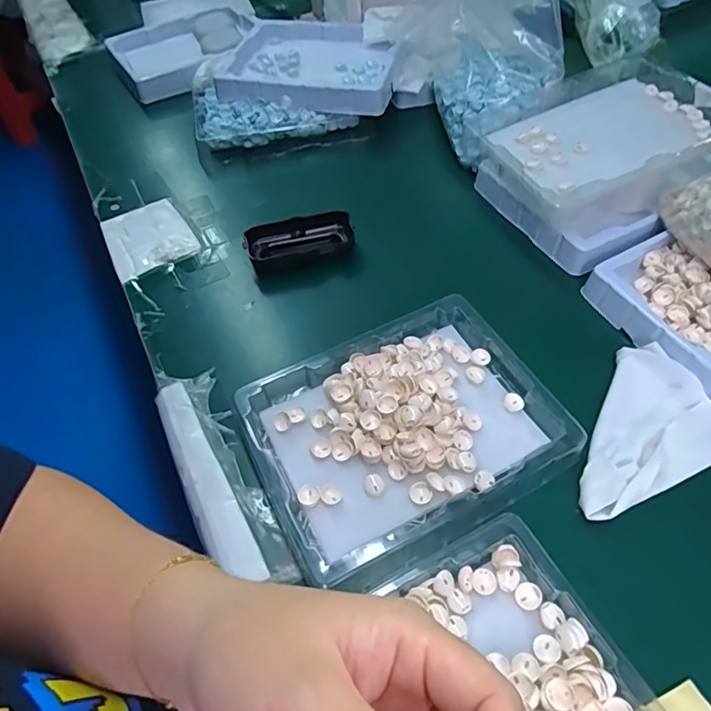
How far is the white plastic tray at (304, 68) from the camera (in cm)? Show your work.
Edges: (215, 73), (392, 90)
True size ≈ 23.1 cm
Size in pixels = √((392 - 215)² + (90 - 73)²) = 178 px
Focal length ≈ 530 px
Depth = focal length · true size / size in pixels = 530 · 23.1 / 178 = 68.8 cm
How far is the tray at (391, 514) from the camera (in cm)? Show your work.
Edges: (285, 538), (570, 411)
True size ≈ 23.8 cm
Size in pixels = √((570 - 285)² + (538 - 411)²) = 312 px
Depth = focal length · true size / size in pixels = 530 · 23.8 / 312 = 40.4 cm
